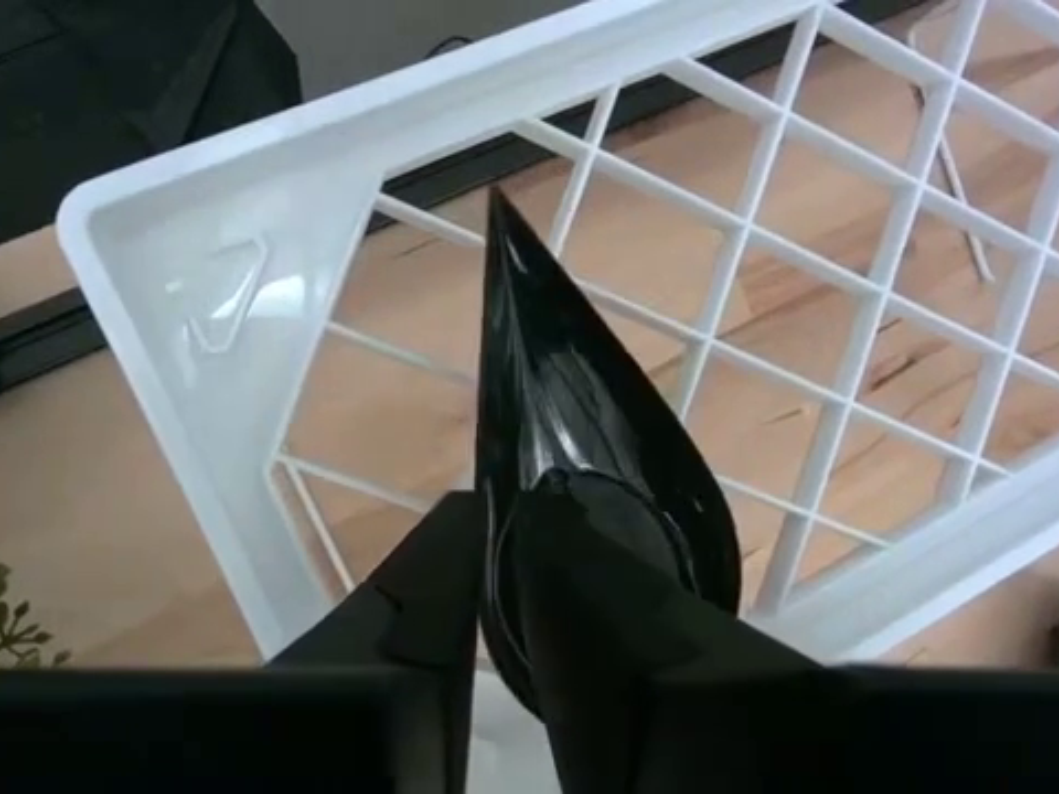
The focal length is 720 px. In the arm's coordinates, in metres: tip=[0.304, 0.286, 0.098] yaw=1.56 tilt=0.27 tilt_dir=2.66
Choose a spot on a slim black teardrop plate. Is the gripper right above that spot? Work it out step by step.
Slim black teardrop plate: at (552, 409)
Going straight down, the gripper lands at: (407, 408)
Gap right in the picture ≈ 0.009 m
Gap up in the picture ≈ 0.018 m
Picture right, in the arm's axes = (cos(yaw), sin(yaw)) = (cos(1.56), sin(1.56)) = (0.011, 1.000)
Picture up, in the arm's axes = (-sin(yaw), cos(yaw)) = (-1.000, 0.011)
Move = gap right × picture right + gap up × picture up = 0.009 × (0.011, 1.000) + 0.018 × (-1.000, 0.011) = (-0.018, 0.009) m
New position = tip + move = (0.304, 0.286) + (-0.018, 0.009) = (0.286, 0.295) m
Distance to move = √((-0.018)² + 0.009²) = 0.02012 m
Lined up (within 0.02 m)? 0.02012 ≥ 0.02, so no
